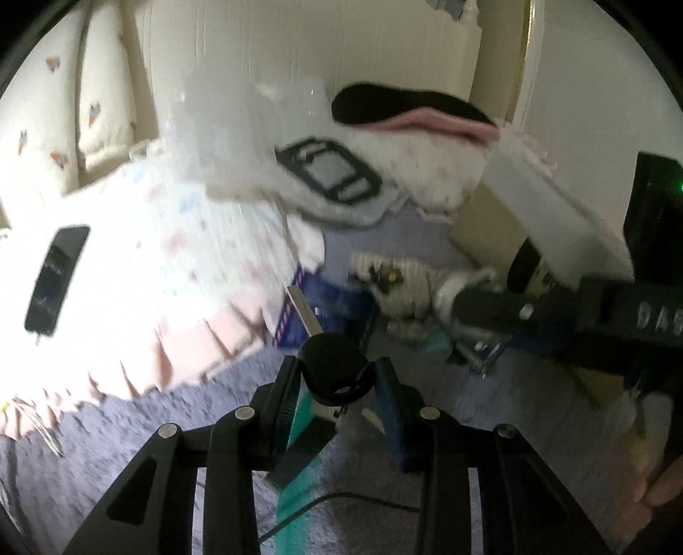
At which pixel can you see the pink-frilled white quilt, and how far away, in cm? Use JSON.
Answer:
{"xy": [171, 273], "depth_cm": 20.8}

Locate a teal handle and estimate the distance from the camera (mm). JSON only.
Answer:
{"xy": [299, 508], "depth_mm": 145}

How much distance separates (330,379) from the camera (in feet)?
0.371

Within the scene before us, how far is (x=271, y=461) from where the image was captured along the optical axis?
0.064 meters

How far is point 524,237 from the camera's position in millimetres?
216

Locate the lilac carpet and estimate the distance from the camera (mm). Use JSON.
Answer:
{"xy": [141, 431], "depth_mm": 163}

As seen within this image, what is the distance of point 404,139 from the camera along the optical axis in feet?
1.253

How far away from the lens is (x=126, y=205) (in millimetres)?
232

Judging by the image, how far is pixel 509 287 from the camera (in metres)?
0.244

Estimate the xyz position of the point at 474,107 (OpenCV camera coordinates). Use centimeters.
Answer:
(32.5, -45.3, 44.1)

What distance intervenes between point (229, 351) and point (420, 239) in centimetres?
28.9

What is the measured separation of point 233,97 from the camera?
22.6 cm

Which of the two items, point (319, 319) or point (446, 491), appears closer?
point (446, 491)

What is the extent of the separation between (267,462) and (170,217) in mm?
262

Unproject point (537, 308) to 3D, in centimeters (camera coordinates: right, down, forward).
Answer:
(8.1, 0.5, 8.5)

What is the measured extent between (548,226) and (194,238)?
1.110 feet

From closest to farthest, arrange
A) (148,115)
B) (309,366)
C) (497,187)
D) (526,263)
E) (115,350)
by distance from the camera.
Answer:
(309,366), (115,350), (526,263), (497,187), (148,115)

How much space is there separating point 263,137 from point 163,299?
24.0 centimetres

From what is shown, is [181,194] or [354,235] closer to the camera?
[181,194]

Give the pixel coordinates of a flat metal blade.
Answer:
(305, 314)

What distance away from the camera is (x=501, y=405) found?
0.664 ft
